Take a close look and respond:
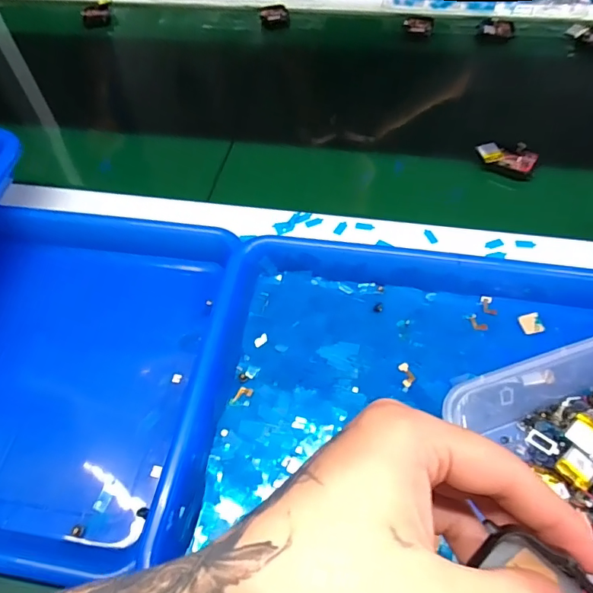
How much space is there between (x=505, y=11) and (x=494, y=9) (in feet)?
0.046

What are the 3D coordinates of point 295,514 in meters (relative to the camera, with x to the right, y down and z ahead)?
(0.000, 0.067, 0.137)

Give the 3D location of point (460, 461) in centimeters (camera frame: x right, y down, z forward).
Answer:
(5.4, 5.4, 14.7)

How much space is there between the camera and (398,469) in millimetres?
140

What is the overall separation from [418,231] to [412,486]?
28.3 centimetres

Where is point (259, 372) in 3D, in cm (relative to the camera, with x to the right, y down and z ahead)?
(-2.5, 5.2, 30.8)

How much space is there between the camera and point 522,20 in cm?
58.0

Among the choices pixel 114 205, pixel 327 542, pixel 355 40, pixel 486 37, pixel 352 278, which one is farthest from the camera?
pixel 355 40

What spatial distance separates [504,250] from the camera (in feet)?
1.222

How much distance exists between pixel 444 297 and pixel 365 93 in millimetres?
755

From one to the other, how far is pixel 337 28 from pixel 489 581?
3.271 ft

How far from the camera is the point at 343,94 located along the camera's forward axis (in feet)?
3.198

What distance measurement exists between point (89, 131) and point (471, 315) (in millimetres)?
1062

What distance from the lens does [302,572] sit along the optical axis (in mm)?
126

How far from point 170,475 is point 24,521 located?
205 mm

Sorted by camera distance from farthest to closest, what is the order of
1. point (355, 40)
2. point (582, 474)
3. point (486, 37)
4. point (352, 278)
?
point (355, 40), point (486, 37), point (352, 278), point (582, 474)

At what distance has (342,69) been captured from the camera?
0.952 m

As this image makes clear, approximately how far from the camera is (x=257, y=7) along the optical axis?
632mm

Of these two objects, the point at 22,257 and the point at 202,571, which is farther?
the point at 22,257

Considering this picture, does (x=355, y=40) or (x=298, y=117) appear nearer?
(x=355, y=40)

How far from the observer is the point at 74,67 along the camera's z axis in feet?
3.261

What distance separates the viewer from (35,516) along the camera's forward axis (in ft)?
1.226

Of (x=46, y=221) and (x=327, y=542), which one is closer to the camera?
(x=327, y=542)
